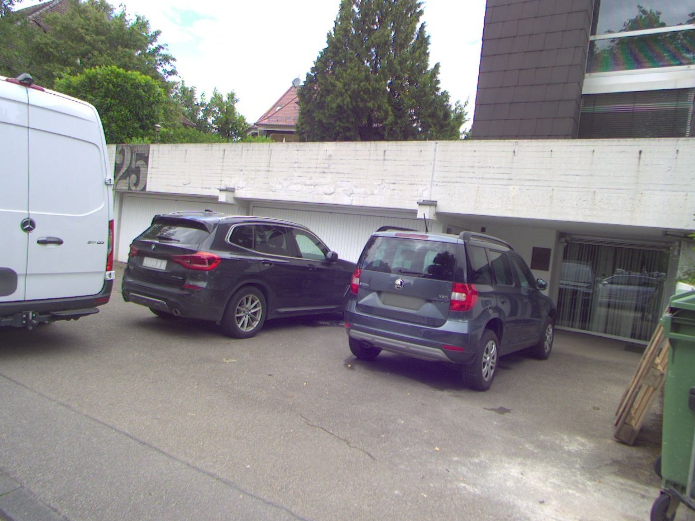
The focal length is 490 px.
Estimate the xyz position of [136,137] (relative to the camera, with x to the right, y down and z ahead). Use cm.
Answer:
(-664, -371, 1554)

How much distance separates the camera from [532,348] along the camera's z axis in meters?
7.13

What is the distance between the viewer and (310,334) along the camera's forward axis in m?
7.54

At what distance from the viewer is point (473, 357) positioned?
5.05m

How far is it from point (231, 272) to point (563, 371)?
4746 mm

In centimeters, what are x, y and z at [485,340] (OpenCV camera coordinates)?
(150, 83, 522)

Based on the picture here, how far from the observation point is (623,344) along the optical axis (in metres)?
9.57

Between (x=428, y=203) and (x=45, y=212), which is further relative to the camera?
(x=428, y=203)

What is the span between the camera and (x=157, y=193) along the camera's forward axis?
1392cm

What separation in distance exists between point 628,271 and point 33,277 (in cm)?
1035

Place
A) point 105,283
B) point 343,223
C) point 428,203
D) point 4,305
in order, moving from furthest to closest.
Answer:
point 343,223 → point 428,203 → point 105,283 → point 4,305

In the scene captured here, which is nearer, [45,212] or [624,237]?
[45,212]

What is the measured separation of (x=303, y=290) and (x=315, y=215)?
4202 millimetres

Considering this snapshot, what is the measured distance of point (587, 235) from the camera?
10.4 meters

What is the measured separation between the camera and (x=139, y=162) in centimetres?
1417

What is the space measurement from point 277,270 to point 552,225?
521cm

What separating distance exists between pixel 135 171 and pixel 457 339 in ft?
40.4

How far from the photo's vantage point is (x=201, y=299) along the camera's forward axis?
613cm

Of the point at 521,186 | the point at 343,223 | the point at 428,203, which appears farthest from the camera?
the point at 343,223

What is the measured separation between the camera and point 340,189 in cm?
1048

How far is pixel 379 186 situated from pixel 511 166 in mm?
2642

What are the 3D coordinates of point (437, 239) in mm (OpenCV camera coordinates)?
(1815, -417, 9809)

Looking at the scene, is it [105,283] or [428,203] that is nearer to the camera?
[105,283]
